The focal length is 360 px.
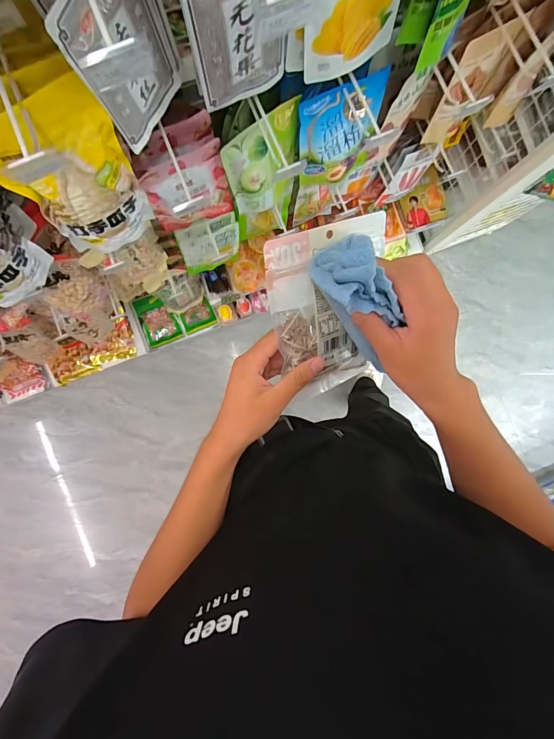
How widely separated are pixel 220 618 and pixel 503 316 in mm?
1823

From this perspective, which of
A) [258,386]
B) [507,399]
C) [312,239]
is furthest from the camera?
[507,399]

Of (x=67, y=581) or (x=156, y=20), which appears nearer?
(x=156, y=20)

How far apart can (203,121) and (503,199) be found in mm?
1006

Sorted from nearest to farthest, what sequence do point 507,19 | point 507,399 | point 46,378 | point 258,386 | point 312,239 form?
point 312,239 → point 258,386 → point 507,19 → point 46,378 → point 507,399

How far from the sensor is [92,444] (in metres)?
1.554

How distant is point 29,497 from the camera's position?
58.63 inches

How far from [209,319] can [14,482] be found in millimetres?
1054

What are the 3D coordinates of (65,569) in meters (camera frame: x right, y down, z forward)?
(-0.899, 0.850, 1.511)

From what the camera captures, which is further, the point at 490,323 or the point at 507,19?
the point at 490,323

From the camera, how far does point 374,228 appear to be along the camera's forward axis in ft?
1.130

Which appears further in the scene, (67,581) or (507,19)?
(67,581)

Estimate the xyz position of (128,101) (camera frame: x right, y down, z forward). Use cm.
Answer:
(-19.9, -35.7, 47.5)

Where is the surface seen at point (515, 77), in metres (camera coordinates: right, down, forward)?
(0.492, -0.600, 0.732)

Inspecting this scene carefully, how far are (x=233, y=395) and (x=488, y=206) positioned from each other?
126.7cm

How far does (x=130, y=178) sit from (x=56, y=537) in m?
1.590

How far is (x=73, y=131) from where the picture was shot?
18.35 inches

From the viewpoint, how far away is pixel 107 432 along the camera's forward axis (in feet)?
5.089

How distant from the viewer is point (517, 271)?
161.2 centimetres

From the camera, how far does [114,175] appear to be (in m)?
0.530

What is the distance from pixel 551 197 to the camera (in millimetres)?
1048

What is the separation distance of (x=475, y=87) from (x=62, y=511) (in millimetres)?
1991

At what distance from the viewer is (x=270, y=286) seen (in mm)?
319
